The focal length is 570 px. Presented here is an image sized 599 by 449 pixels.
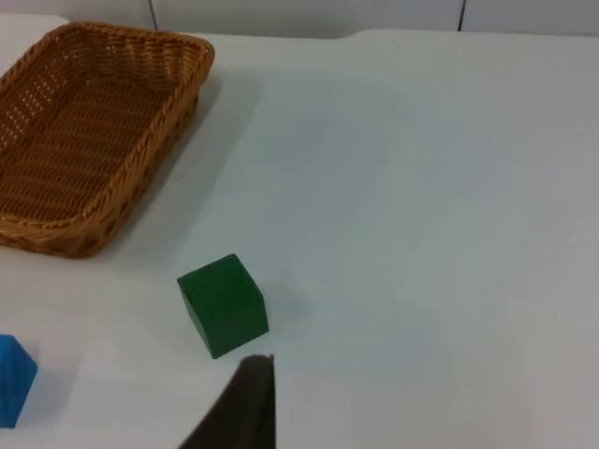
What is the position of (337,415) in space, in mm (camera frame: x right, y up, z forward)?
(27, -123, 401)

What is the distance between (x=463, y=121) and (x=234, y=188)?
0.25 metres

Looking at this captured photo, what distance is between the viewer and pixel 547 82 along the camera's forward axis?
63.4 centimetres

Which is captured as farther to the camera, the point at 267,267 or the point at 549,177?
the point at 549,177

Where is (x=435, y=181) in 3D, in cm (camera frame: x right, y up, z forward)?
(13.0, 5.6, 54.3)

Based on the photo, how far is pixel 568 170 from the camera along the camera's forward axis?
1.790 feet

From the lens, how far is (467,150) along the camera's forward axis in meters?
0.57

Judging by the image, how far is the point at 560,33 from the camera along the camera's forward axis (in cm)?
69.3

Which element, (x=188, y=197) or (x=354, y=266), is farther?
(x=188, y=197)

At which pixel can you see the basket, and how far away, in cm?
(94, 130), 59.7 cm

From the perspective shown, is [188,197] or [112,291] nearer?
[112,291]

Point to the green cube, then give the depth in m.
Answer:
(222, 305), 0.407 m

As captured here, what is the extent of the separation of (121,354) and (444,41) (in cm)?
51.9

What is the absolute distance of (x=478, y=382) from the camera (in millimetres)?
412

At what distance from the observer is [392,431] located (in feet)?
1.29

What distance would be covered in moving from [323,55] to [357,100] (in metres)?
0.10

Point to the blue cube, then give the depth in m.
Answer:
(14,378), 0.403 m

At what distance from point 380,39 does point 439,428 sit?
1.598ft

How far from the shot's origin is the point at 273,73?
66.7 centimetres

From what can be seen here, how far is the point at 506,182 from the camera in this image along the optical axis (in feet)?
1.77
